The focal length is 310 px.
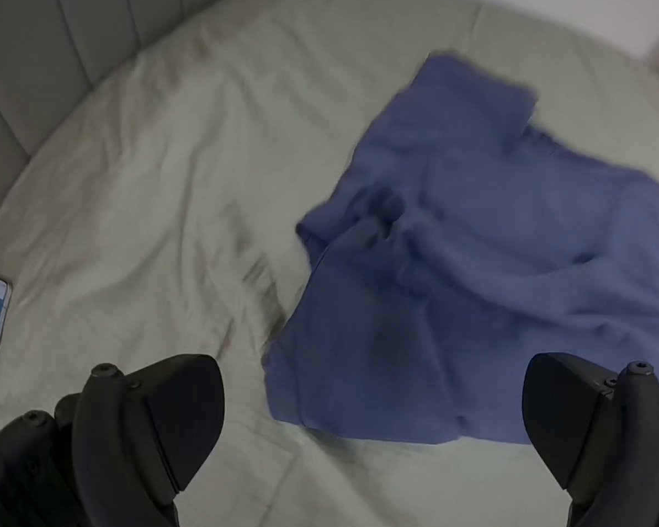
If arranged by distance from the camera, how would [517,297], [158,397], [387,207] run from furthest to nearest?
1. [387,207]
2. [517,297]
3. [158,397]

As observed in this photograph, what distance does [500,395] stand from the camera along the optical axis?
0.185 meters

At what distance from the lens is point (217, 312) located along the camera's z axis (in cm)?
21.9

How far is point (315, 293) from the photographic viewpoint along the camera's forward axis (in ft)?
0.726

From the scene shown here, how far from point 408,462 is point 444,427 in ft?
0.107

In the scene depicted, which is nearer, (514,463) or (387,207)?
(514,463)

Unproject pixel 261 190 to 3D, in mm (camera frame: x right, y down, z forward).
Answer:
(-60, -62, 264)

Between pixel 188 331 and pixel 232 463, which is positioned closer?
pixel 232 463

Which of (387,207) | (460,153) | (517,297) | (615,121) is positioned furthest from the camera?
(615,121)

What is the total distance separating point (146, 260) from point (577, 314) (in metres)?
0.358

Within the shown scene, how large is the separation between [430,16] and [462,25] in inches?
2.67

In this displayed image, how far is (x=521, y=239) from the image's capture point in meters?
0.235

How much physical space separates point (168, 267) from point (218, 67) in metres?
0.302

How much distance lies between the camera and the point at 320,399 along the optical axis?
0.190 m

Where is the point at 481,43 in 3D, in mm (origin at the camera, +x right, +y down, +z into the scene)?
(254, -373, 400)

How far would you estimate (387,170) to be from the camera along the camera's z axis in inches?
10.51

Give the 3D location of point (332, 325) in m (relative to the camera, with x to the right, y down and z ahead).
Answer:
(0.001, 0.042, 0.211)

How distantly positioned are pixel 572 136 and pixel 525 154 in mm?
109

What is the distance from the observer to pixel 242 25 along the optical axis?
433 millimetres

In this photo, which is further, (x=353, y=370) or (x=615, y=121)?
(x=615, y=121)

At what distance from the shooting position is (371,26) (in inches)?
16.44

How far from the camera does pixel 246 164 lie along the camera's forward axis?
0.912ft

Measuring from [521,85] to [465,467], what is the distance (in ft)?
1.537
